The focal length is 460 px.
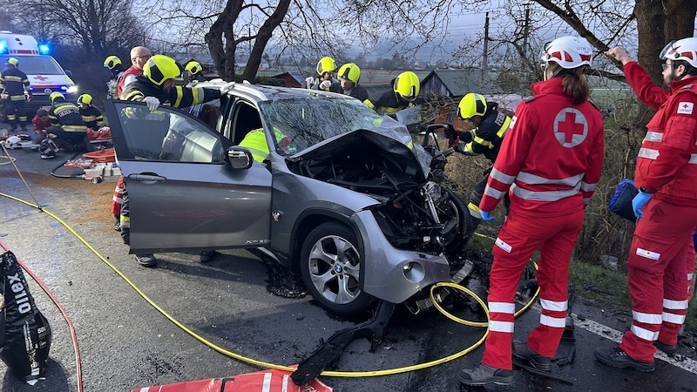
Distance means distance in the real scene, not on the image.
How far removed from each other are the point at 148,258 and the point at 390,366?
2818 mm

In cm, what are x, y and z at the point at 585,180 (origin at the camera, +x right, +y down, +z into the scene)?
(159, -10, 308)

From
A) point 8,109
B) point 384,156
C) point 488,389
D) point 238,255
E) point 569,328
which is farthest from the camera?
point 8,109

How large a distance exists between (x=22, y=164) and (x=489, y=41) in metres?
9.30

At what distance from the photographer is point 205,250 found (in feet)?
13.0

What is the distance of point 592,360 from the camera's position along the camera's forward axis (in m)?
3.28

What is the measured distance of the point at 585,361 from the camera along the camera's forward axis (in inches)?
128

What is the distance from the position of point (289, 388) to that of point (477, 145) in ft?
9.18

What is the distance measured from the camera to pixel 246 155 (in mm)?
3820

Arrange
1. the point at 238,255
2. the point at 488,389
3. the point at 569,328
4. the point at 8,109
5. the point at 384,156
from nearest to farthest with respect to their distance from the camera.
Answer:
the point at 488,389 → the point at 569,328 → the point at 384,156 → the point at 238,255 → the point at 8,109

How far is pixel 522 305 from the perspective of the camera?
402cm

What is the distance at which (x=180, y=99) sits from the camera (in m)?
4.92

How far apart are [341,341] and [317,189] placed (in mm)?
1207

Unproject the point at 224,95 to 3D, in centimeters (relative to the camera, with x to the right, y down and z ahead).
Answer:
(-129, -105, 478)

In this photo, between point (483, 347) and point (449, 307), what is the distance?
0.55 m

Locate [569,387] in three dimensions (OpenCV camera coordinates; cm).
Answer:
(143, 124, 298)

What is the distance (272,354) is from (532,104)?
2406mm

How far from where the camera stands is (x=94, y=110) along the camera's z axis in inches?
405

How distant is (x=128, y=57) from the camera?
25.3 m

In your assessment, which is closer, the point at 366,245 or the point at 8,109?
the point at 366,245

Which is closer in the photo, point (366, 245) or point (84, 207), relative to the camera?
point (366, 245)

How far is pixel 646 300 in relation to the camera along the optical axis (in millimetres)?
3158
